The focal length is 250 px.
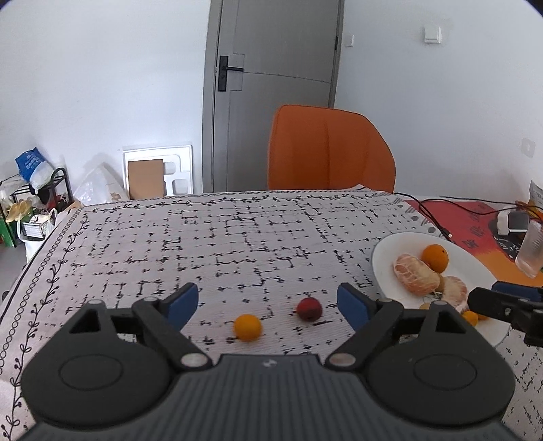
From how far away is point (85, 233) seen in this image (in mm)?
313

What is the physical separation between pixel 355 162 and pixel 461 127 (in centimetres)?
49.5

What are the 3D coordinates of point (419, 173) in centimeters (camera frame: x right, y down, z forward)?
(68.4, -24.2, 98.2)

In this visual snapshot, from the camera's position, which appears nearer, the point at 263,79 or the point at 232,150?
the point at 263,79

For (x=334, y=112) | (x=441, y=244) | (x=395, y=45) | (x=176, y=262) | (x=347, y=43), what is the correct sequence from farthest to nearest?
(x=347, y=43)
(x=395, y=45)
(x=334, y=112)
(x=441, y=244)
(x=176, y=262)

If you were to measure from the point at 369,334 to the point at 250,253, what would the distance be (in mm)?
247

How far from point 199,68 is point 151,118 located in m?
0.429

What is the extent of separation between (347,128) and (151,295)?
0.770m

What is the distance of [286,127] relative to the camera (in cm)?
66.2

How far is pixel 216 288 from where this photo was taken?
0.252 meters

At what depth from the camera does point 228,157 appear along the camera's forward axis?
161.9 centimetres

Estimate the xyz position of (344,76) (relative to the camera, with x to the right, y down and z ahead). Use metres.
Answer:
(0.505, -1.000, 1.415)

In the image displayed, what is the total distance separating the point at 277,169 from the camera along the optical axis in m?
0.638

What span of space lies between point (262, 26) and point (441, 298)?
166.7 cm

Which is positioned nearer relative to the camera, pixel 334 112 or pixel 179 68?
pixel 334 112

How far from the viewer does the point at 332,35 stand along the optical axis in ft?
4.352

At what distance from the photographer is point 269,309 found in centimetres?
24.0

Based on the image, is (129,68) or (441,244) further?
(129,68)

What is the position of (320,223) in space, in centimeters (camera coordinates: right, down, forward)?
(8.1, -0.5, 39.0)

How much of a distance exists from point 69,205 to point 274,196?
166.3 cm

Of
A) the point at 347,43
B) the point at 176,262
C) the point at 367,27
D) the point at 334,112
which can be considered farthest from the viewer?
the point at 347,43

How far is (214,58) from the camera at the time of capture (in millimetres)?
1257

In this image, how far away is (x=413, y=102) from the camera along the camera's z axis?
930 millimetres
